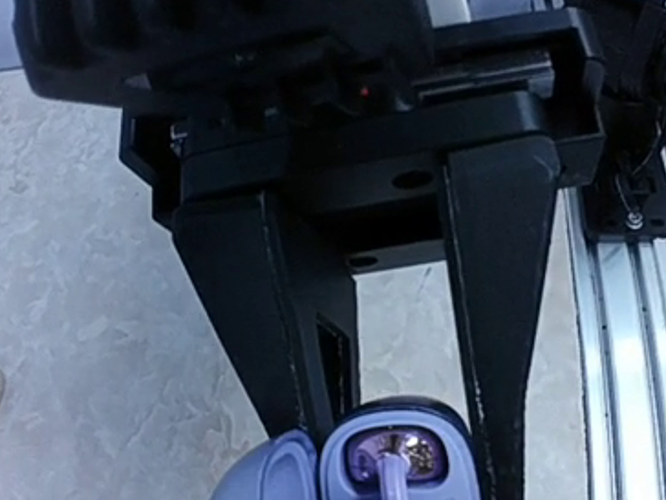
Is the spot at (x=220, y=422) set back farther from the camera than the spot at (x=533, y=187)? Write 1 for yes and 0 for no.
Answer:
1
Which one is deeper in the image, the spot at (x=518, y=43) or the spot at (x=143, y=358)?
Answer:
the spot at (x=143, y=358)
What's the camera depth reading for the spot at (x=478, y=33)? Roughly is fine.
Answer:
115 millimetres
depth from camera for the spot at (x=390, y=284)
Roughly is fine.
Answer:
427 millimetres
